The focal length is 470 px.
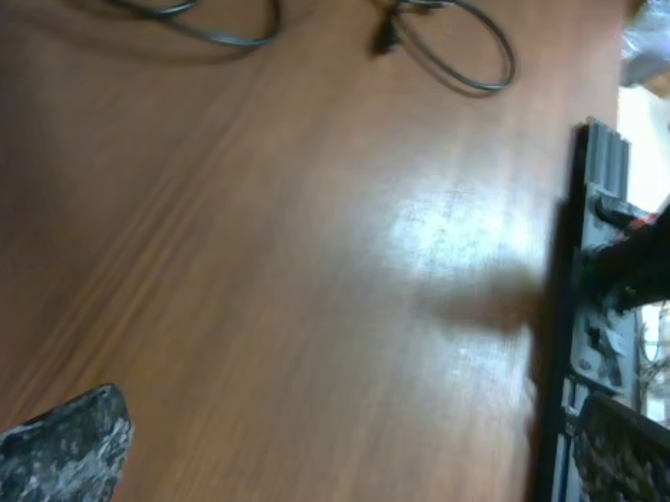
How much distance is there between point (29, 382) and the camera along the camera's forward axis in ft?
0.900

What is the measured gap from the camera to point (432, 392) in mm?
356

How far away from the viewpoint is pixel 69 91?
1.104 feet

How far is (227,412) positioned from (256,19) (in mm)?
326

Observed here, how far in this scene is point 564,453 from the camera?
1.176 ft

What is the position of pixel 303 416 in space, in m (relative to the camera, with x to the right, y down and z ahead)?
(-0.021, 0.113, 0.318)

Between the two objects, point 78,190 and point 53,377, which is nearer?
point 53,377

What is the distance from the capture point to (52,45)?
34.4 cm

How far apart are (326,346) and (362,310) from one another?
40mm

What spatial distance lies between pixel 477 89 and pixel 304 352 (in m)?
0.331

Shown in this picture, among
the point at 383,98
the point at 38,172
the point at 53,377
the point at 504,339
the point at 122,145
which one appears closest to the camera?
the point at 53,377

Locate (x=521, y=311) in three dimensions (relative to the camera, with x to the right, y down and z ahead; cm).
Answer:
(16.8, 5.5, 40.9)

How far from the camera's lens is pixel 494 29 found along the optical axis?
52.3cm

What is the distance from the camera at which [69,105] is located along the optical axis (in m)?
0.334

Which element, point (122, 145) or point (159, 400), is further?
point (122, 145)

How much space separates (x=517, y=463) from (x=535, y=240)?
0.671 ft

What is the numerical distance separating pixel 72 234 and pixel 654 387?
6.227 feet

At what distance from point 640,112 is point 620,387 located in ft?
7.203

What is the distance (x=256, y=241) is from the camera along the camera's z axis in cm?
34.7

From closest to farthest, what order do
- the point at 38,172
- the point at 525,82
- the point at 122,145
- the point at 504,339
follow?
the point at 38,172 < the point at 122,145 < the point at 504,339 < the point at 525,82

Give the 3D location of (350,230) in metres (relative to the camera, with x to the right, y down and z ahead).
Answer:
(0.013, -0.017, 0.377)

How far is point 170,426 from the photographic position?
29.0cm

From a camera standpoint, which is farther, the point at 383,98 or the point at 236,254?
the point at 383,98
